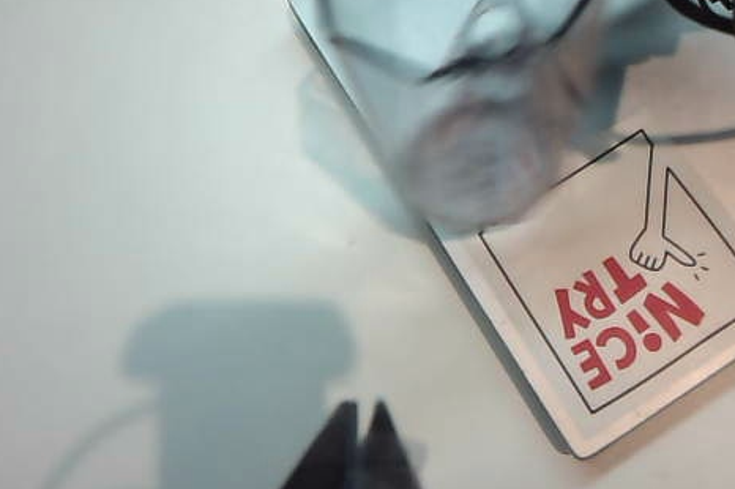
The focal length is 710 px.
Operator: How far are the gripper fingertips from the red-print sticker at pixel 633,298, in m? A rough figure will do.
Robot: 0.19 m
